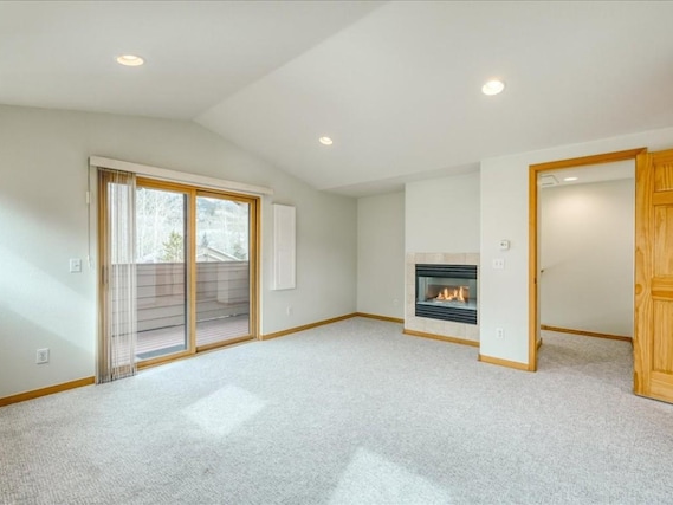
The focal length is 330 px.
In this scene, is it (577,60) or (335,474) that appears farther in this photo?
(577,60)

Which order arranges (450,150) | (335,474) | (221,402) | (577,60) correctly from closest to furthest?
(335,474) < (577,60) < (221,402) < (450,150)

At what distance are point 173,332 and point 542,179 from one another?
17.1 feet

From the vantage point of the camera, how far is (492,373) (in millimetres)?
3389

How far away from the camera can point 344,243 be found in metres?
6.16

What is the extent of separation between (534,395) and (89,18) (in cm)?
409

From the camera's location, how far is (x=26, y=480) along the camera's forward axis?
191 centimetres

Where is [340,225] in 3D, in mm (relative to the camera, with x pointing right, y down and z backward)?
(81, -498, -6054)

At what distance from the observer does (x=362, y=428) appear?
2345 millimetres

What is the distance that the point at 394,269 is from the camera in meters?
5.94

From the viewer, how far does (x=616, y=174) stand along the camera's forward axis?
13.8ft

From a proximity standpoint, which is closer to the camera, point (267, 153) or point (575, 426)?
point (575, 426)

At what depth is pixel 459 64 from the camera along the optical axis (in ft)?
8.23

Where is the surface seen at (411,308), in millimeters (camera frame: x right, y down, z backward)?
(1162, 858, -5044)

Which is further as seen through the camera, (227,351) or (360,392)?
(227,351)

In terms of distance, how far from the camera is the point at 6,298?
114 inches

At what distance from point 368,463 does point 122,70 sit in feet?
10.5

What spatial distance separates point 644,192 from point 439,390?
252cm

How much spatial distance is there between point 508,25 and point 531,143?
1545 millimetres

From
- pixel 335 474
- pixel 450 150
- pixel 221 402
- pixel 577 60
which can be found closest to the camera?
pixel 335 474

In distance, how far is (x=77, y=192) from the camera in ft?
10.7

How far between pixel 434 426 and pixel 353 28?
292 cm

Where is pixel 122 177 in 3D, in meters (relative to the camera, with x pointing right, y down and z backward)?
(-2.18, -0.76, -3.48)
